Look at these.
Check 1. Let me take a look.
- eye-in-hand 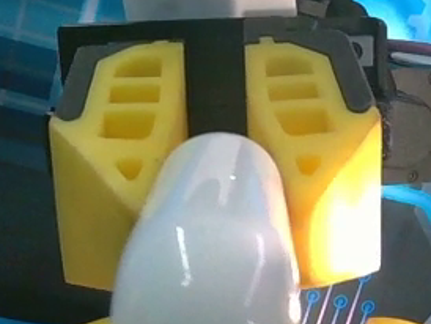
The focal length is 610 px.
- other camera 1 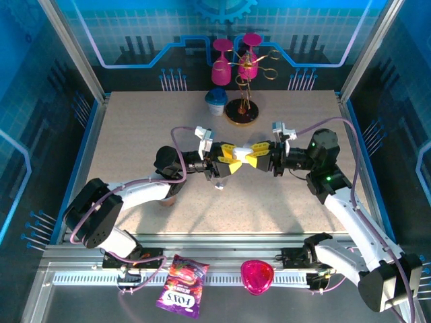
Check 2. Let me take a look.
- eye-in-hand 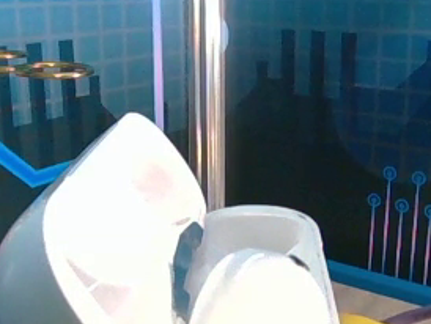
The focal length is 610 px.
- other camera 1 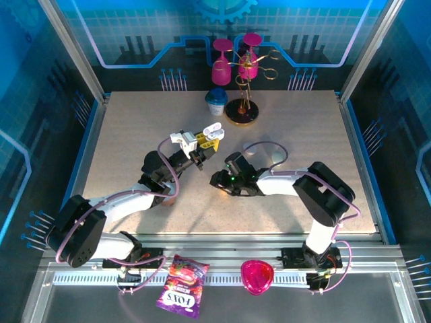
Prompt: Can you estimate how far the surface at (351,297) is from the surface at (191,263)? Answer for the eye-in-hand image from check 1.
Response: about 71.0 cm

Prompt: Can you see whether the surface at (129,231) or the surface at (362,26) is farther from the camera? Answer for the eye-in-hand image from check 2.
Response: the surface at (362,26)

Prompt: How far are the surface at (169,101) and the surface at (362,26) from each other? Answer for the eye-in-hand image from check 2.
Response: about 27.9 cm

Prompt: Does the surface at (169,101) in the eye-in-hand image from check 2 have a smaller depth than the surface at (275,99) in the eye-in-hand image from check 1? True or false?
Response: false

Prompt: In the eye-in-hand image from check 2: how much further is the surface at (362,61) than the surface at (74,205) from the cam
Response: about 67.3 cm

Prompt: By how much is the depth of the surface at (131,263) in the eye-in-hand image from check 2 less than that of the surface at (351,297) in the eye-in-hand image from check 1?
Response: 66.8 cm

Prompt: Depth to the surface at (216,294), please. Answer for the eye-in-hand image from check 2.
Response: about 6.9 cm

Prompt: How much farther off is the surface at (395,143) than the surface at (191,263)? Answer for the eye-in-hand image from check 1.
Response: about 20.0 cm

